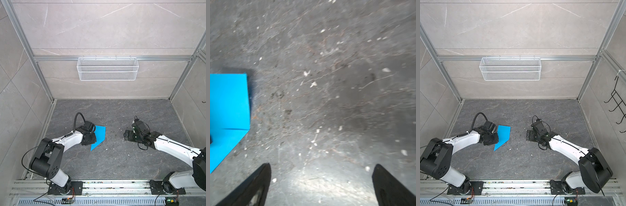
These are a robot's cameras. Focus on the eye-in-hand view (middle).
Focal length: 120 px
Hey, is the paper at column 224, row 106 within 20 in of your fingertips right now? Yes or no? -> yes
